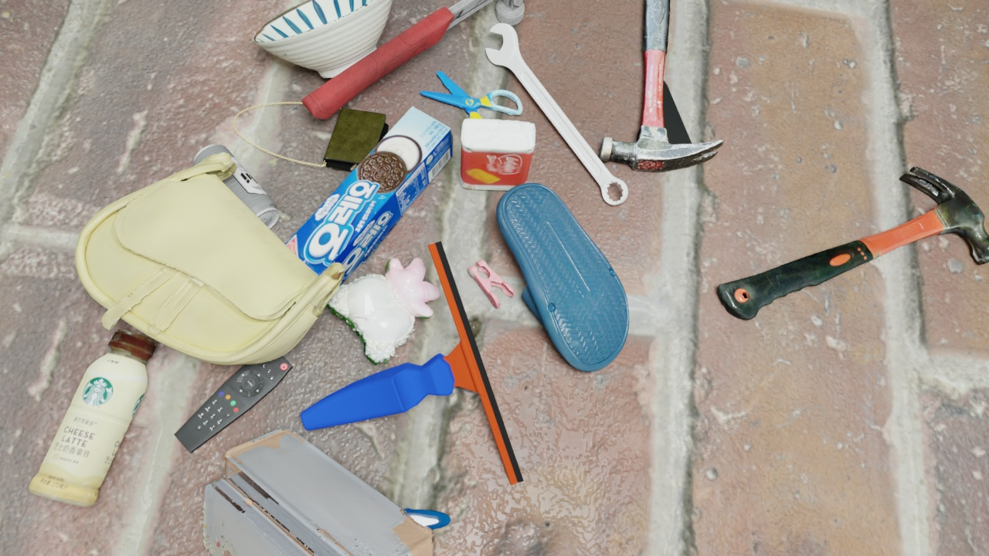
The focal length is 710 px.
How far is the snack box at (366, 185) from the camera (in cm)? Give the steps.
Opposite edges: (442, 123), (310, 268)
Actual span ≈ 21.3 cm
Apparent span = √((442 − 310)² + (268 − 123)²) = 196 px
Distance from the camera = focal length × actual span ÷ apparent span = 710 × 21.3 ÷ 196 = 77.2 cm
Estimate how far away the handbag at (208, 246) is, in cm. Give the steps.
Opposite edges: (123, 196), (282, 355)
Actual span ≈ 21.9 cm
Apparent span = √((282 − 123)² + (355 − 196)²) = 225 px
Distance from the camera = focal length × actual span ÷ apparent span = 710 × 21.9 ÷ 225 = 69.1 cm
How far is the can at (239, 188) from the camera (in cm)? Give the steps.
Opposite edges: (201, 148), (279, 215)
Actual span ≈ 11.3 cm
Apparent span = √((279 − 201)² + (215 − 148)²) = 103 px
Distance from the camera = focal length × actual span ÷ apparent span = 710 × 11.3 ÷ 103 = 77.9 cm
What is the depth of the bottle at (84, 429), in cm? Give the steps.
Opposite edges: (142, 334), (58, 501)
Actual span ≈ 17.8 cm
Apparent span = √((142 − 58)² + (501 − 334)²) = 187 px
Distance from the camera = focal length × actual span ÷ apparent span = 710 × 17.8 ÷ 187 = 67.6 cm
